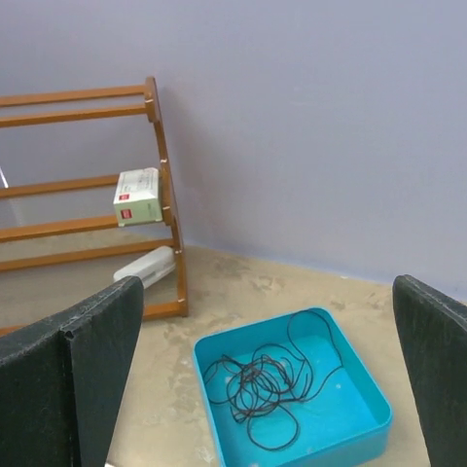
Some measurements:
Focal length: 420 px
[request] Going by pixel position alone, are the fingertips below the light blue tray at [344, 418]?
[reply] No
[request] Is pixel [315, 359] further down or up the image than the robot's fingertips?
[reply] Down
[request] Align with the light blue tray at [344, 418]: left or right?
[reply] Right
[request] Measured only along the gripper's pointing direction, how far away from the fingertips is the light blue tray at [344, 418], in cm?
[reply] About 6.3 cm
